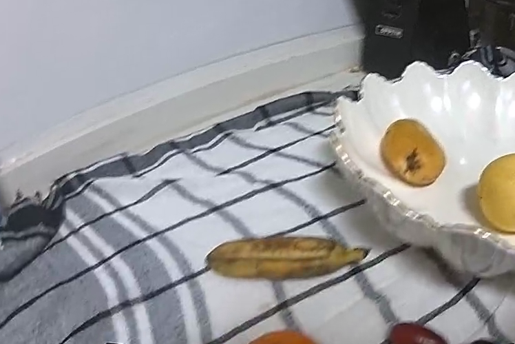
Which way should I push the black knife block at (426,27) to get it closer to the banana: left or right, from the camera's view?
left

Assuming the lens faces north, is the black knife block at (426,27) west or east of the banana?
east

